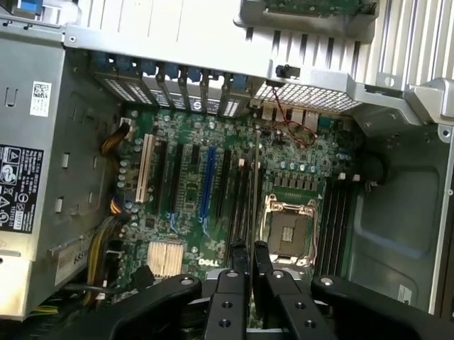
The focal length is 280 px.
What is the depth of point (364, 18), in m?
0.364
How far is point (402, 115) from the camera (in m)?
0.251
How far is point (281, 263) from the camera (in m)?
0.371
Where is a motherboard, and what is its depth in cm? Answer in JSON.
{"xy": [184, 135], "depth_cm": 36.5}
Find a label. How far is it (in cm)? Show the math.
Location: (17, 187)
Endpoints: (12, 231), (22, 147)
Apparent span = √((22 - 12)² + (231 - 147)²) = 85 px
Physical span ≈ 6.3 cm
Distance from the camera = focal length · physical span / apparent span = 280 · 6.3 / 85 = 20.8 cm
